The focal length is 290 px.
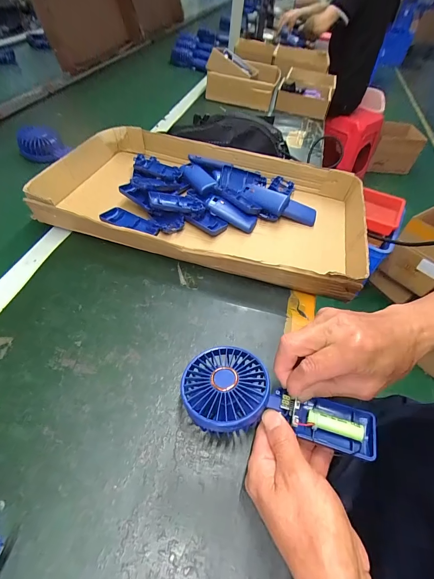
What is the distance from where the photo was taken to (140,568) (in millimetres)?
237

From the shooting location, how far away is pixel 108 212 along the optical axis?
0.494 metres

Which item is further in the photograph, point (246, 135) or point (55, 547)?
point (246, 135)

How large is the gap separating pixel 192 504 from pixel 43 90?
42.57 inches

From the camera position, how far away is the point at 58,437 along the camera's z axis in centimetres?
29.2

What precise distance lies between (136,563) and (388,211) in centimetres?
157.5

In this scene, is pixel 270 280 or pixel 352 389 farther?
pixel 270 280

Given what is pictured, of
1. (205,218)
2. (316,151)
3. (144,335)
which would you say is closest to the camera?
(144,335)

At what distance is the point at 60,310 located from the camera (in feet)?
1.256

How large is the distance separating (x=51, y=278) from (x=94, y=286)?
2.45 inches

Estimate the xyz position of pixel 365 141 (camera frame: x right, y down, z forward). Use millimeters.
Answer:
(939, -936, 1848)

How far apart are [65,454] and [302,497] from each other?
221 millimetres

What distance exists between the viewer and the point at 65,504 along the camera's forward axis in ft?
0.842

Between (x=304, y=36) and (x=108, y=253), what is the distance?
1.928 meters

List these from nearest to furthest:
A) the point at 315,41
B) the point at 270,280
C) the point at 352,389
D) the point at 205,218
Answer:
the point at 352,389 → the point at 270,280 → the point at 205,218 → the point at 315,41

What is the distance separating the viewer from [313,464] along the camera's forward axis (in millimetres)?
267

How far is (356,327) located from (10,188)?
0.997 meters

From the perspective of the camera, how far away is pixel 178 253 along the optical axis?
42.2cm

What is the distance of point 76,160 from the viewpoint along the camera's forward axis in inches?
21.48

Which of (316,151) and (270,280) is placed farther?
(316,151)

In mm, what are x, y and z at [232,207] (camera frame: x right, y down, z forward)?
(27, -143, 509)

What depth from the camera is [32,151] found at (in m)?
0.615

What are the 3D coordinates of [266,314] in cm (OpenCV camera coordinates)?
(6.8, 3.4, 40.2)
